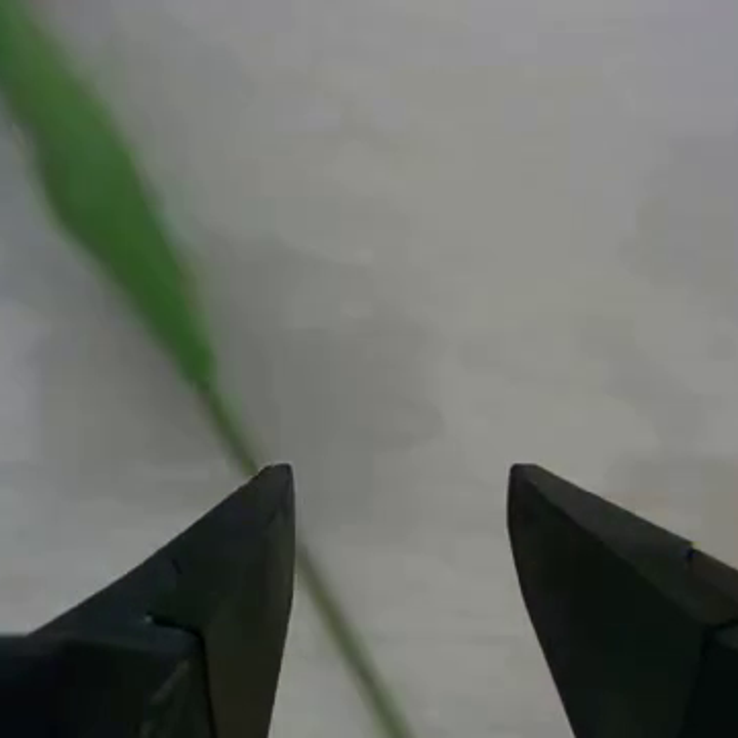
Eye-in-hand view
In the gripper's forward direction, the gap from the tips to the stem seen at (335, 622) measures 5.7 centimeters.
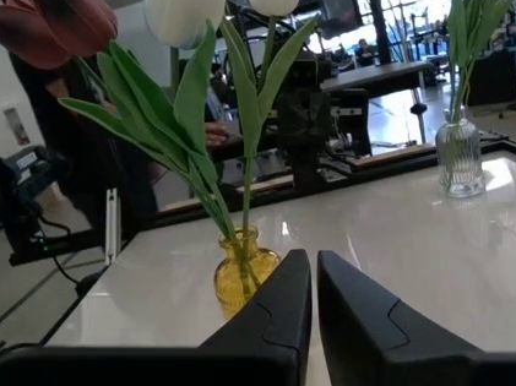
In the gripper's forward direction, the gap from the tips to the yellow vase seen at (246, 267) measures 18.7 centimeters.
